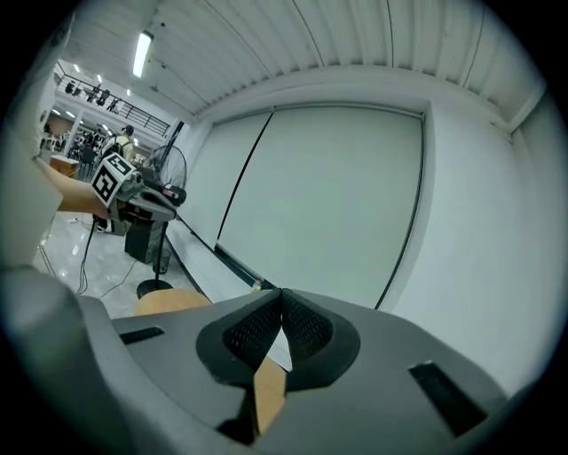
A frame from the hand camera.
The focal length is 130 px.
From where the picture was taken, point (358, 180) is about 93.5 centimeters away.
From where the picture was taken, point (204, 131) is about 225.4 centimeters away.
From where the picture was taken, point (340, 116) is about 105.7 centimeters away.
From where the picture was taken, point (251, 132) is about 160.7 centimeters away.
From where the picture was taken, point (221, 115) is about 202.7 centimeters away.
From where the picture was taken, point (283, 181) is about 124.1 centimeters away.
